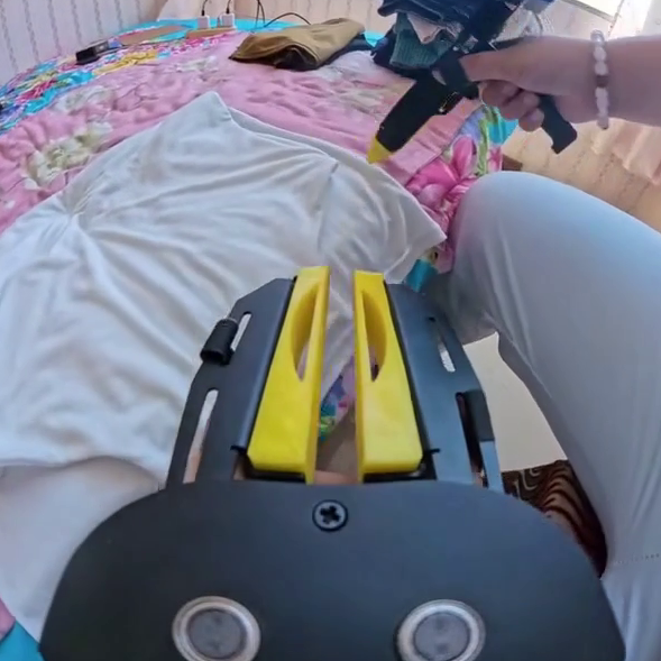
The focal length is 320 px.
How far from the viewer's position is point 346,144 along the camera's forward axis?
0.357 m

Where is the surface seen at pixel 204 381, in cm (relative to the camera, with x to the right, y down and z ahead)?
(-3.3, 1.4, 8.1)

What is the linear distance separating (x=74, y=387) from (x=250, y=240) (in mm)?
195

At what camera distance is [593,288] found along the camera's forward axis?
21.7 centimetres

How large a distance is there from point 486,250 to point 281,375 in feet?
1.119

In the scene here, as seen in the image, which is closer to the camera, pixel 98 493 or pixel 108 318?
pixel 98 493

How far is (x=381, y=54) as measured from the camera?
1.805ft

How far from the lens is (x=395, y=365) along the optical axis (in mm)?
85

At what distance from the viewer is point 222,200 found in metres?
0.294

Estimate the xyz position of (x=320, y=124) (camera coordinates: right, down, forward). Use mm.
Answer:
(-16, -286, 381)

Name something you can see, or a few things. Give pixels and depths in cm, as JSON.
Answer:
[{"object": "white short-sleeve shirt", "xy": [135, 257], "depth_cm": 25.7}]

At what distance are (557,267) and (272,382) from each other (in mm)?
295

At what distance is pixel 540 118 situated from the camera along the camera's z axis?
175mm

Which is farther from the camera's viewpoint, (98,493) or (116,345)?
(116,345)

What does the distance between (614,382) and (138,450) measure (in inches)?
14.20

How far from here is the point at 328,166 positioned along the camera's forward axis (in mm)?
323

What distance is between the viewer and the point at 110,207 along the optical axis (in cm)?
28.8

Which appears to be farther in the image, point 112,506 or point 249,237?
point 249,237
